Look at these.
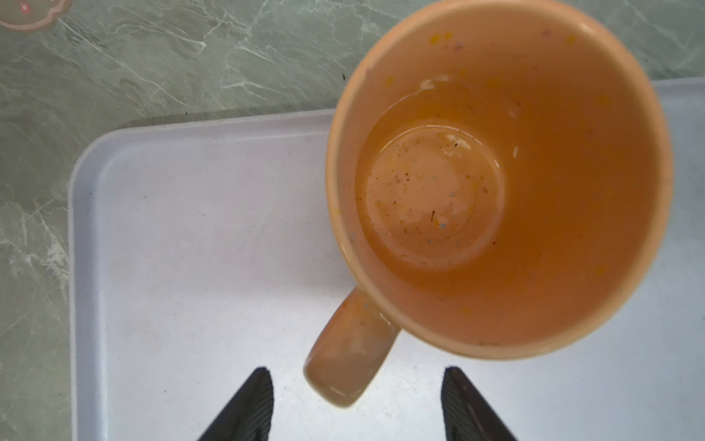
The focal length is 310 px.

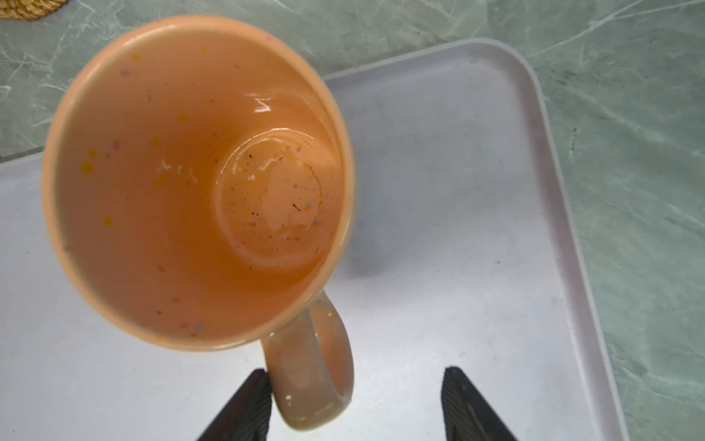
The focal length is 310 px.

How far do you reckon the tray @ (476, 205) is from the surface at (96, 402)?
Around 0.245 metres
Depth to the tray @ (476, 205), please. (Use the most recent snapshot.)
Around 0.175 metres
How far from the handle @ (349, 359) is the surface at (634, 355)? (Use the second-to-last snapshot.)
Around 0.170 metres
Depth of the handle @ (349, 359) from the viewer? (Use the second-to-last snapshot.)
Around 0.092 metres
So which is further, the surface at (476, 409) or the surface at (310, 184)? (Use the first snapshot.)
The surface at (310, 184)
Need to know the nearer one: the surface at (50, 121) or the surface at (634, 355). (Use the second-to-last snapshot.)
The surface at (634, 355)
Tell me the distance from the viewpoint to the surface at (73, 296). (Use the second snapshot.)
Around 0.188 metres
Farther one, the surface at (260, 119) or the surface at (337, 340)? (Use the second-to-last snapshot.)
The surface at (260, 119)
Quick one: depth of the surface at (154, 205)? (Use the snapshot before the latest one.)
Around 0.187 metres
